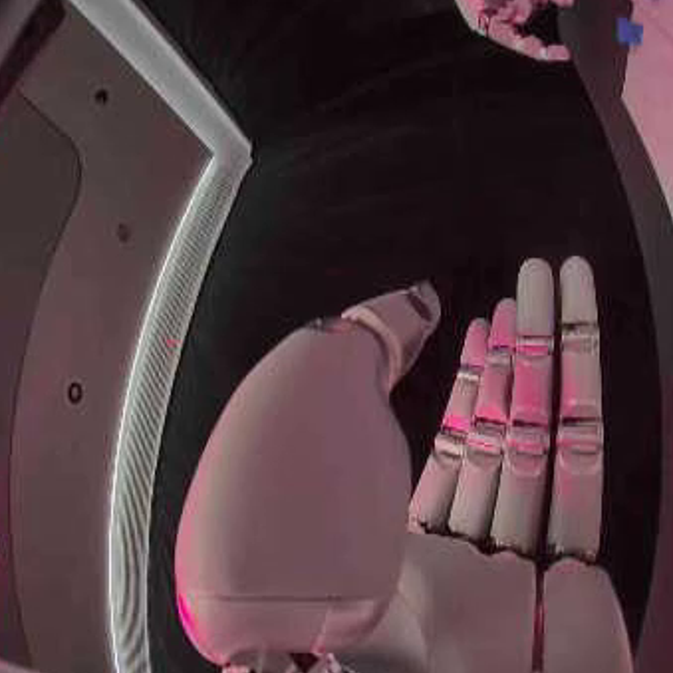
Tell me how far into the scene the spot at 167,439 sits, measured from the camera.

1.28 m.

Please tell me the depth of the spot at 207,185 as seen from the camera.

1.34 m.

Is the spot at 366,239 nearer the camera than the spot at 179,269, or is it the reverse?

The spot at 366,239.

